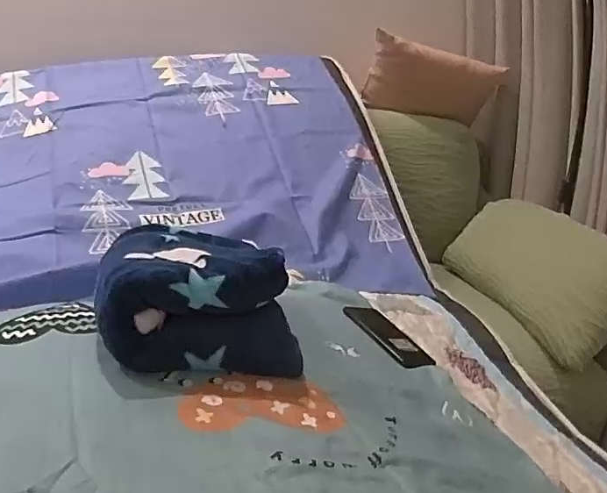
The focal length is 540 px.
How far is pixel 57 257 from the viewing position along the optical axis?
880mm

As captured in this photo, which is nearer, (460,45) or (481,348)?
(481,348)

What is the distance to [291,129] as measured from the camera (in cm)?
131.5

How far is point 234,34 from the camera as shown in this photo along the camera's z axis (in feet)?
4.784

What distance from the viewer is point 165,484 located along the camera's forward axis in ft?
1.126

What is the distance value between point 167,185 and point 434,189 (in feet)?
2.284

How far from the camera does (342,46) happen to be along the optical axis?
155.6 cm

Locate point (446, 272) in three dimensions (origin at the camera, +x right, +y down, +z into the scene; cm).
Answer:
(36.1, 5.0, 133.7)

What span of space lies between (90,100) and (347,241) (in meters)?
0.698

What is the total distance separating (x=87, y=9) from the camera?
1315mm

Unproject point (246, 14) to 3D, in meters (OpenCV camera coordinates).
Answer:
(-0.120, -0.671, 1.457)

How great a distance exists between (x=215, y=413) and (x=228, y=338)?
97 millimetres

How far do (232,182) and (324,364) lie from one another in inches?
26.15

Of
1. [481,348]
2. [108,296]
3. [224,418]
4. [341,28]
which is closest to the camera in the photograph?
[224,418]

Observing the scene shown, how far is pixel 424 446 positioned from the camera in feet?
1.530

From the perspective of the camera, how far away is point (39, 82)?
1242 millimetres

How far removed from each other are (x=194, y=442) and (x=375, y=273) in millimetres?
728

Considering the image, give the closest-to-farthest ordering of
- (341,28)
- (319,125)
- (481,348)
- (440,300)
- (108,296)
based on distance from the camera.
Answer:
(108,296) < (481,348) < (440,300) < (319,125) < (341,28)

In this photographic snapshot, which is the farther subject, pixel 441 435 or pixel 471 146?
pixel 471 146

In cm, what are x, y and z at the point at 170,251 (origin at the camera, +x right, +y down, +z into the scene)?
(-14.4, 0.4, 58.4)

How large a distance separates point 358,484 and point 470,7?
65.46 inches

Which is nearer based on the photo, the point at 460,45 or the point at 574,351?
the point at 574,351

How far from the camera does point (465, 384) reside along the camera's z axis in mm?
706
